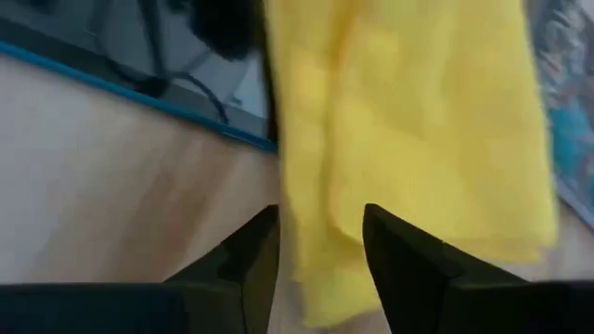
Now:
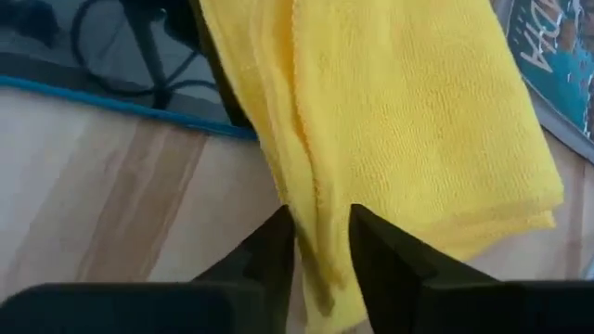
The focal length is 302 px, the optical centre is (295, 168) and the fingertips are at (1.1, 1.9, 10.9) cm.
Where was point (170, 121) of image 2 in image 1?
[202, 124]
